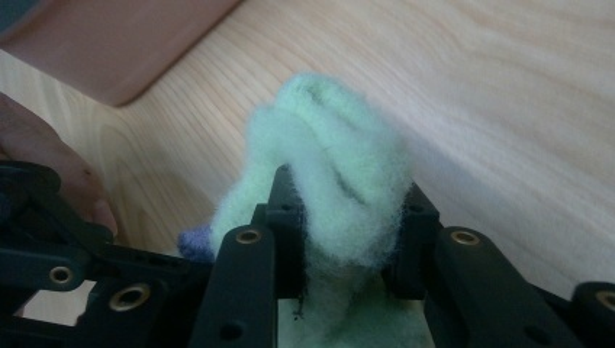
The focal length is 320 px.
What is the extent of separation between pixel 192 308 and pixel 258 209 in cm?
2.9

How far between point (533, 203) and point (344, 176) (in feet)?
0.251

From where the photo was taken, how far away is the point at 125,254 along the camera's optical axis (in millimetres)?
79

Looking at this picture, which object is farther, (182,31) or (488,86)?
(182,31)

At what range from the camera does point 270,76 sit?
0.604 feet

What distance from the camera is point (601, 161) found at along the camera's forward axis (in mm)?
109

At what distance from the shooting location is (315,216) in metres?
0.077

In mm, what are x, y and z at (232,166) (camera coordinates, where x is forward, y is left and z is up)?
(168, 39, 4)

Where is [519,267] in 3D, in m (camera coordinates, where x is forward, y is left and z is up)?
(0.106, -0.072, -0.032)

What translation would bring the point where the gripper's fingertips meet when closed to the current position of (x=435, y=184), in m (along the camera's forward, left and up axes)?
(0.014, -0.043, 0.002)

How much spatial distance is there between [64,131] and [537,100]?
303 mm

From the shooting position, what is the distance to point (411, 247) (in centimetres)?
7.7

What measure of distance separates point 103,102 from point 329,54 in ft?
0.527

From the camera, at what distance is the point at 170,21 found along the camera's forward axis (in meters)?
0.200

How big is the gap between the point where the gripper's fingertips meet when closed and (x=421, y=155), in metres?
0.047

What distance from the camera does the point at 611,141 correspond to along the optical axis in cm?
11.0

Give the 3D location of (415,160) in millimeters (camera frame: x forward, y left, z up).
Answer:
(133, -46, 6)

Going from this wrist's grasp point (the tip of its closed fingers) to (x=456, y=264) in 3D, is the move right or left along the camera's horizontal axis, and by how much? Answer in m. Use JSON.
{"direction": "right", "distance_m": 0.021}

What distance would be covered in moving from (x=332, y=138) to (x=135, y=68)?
18.0cm

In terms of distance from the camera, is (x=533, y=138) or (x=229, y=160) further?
(x=229, y=160)

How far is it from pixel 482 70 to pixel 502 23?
0.027m

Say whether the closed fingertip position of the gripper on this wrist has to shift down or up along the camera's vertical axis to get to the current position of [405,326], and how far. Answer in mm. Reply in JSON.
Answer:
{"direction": "down", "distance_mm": 34}

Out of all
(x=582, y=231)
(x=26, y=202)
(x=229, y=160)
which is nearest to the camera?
(x=26, y=202)

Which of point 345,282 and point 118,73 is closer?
point 345,282

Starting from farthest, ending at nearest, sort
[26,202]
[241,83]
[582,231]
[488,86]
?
[241,83] → [488,86] → [582,231] → [26,202]

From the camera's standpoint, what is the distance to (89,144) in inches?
8.80

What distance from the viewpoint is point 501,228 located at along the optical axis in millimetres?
112
